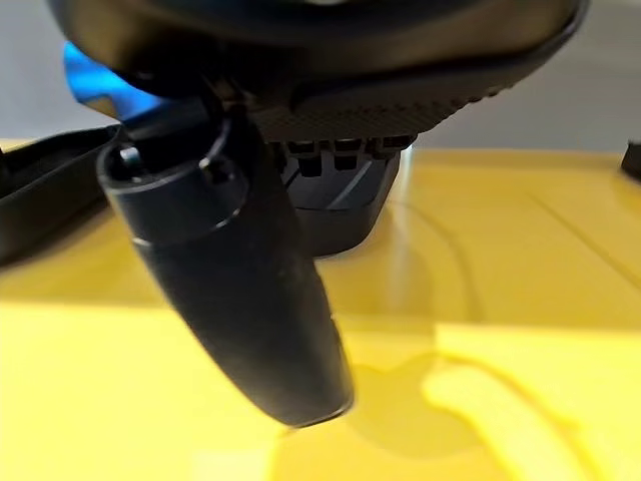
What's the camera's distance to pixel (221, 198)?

6 cm

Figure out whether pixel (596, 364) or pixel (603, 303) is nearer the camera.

Pixel (596, 364)

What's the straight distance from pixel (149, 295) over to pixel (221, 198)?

16 cm

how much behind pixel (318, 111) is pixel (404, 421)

6 cm

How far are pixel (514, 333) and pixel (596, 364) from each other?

3 cm

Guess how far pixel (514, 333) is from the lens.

16 cm

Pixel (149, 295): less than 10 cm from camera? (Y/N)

N

